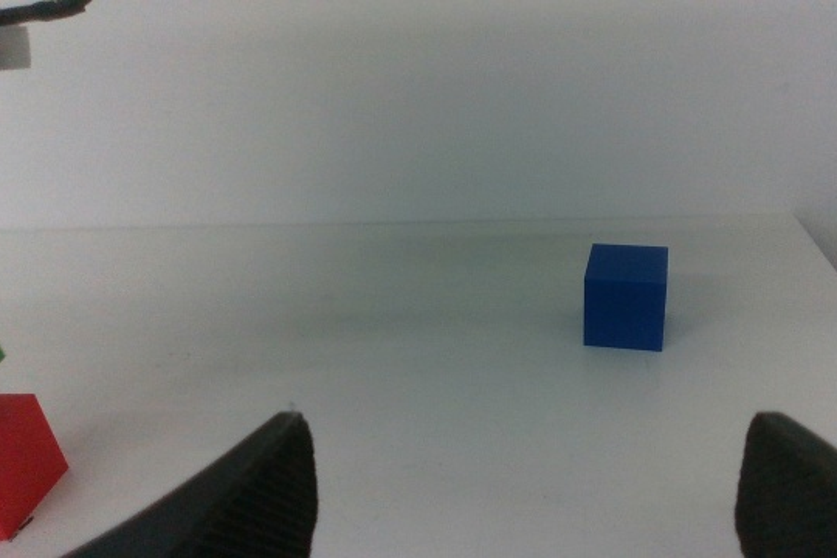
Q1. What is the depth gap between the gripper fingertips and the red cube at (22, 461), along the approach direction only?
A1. 7.3 inches

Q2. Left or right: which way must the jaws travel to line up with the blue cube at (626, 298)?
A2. right

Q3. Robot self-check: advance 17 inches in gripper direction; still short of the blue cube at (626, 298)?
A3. no

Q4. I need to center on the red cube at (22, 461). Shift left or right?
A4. left

